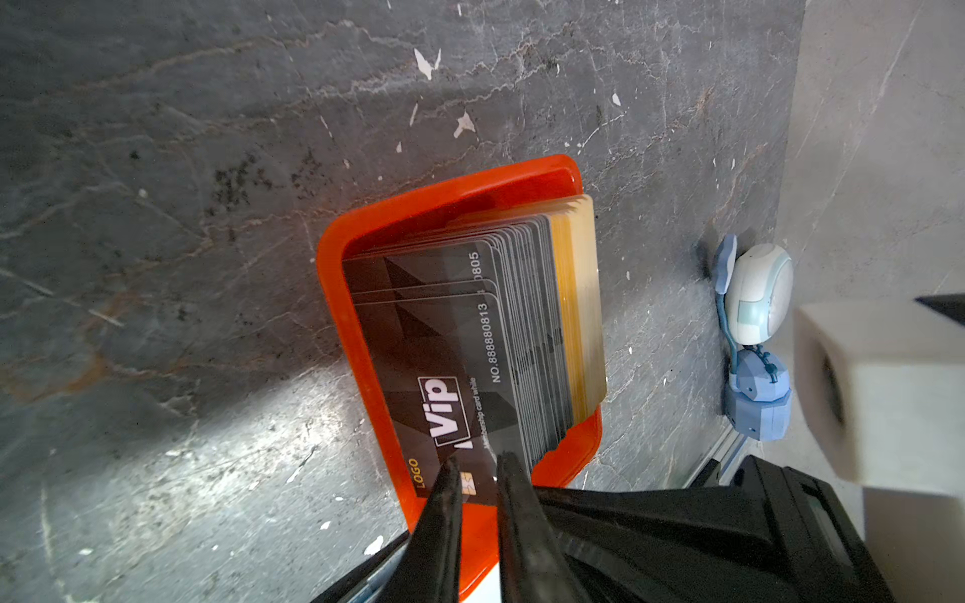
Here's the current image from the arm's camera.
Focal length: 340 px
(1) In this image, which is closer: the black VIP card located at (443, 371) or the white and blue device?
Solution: Out of the black VIP card located at (443, 371) and the white and blue device, closest to the camera is the black VIP card.
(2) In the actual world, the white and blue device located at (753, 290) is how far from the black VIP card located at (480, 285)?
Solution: The distance from the white and blue device located at (753, 290) to the black VIP card located at (480, 285) is 0.362 meters.
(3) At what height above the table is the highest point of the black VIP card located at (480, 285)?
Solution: The top of the black VIP card located at (480, 285) is 0.044 meters above the table.
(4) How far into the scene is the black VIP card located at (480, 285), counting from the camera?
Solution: Looking through the camera, the black VIP card located at (480, 285) is about 0.103 meters away.
